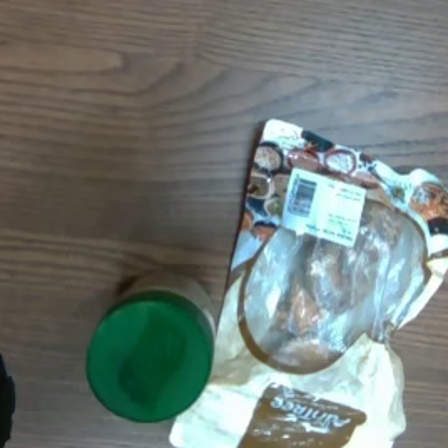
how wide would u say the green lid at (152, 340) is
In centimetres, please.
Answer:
About 6.2 centimetres.
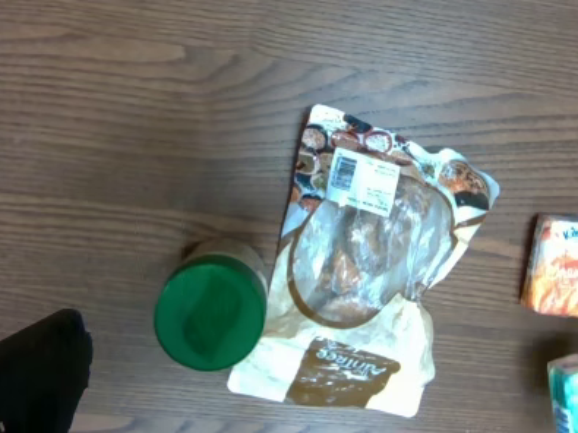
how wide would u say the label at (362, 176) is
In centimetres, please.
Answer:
About 4.8 centimetres.
